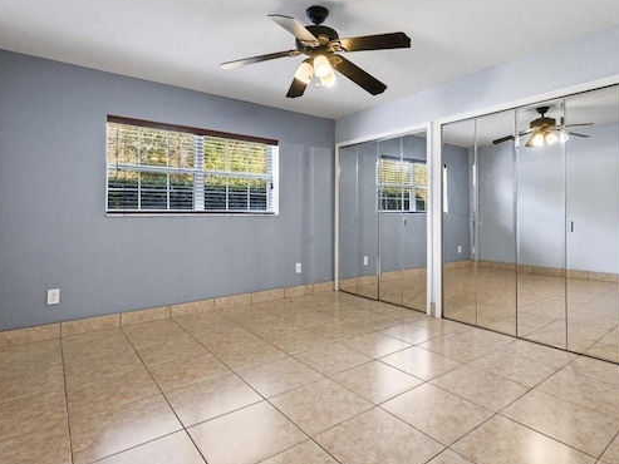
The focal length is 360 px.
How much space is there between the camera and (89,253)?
3.68 m

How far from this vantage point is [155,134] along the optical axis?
4.02 m

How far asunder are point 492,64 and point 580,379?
2.76 m

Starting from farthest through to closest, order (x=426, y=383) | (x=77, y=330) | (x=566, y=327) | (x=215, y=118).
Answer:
(x=215, y=118)
(x=77, y=330)
(x=566, y=327)
(x=426, y=383)

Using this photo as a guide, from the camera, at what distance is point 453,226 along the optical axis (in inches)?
152

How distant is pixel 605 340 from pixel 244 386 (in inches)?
108

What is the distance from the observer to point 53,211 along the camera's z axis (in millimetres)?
3509

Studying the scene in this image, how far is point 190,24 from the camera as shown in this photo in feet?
9.01

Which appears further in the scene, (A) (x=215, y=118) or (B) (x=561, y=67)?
(A) (x=215, y=118)

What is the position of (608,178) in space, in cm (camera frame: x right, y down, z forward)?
(233, -42, 264)

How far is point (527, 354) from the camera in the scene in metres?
2.87

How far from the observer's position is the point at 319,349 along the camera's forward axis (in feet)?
10.1

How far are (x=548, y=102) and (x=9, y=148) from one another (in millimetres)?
4674

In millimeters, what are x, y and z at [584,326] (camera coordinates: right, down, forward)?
(2265, 777, 2855)

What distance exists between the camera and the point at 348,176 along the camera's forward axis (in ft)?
17.1

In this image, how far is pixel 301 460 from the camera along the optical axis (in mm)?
1704

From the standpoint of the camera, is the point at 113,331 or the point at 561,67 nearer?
the point at 561,67

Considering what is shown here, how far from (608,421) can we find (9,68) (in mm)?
5047

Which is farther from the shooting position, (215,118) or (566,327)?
(215,118)

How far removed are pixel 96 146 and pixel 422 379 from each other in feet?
11.9

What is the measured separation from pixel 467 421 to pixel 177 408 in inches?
64.7

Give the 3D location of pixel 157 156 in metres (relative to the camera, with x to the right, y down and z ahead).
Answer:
(-1.63, -0.83, 4.03)

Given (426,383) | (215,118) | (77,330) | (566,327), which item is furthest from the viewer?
(215,118)
